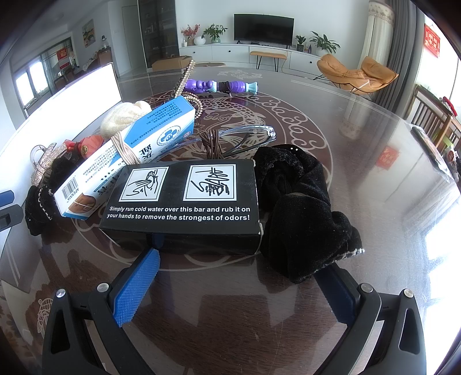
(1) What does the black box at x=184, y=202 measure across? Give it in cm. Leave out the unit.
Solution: 5.9
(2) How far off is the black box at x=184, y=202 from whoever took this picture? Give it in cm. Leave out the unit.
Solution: 9.5
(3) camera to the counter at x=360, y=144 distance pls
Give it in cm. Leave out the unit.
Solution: 19.0
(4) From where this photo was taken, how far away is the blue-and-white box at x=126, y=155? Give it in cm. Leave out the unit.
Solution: 10.7
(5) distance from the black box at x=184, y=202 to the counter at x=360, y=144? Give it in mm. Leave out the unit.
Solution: 235
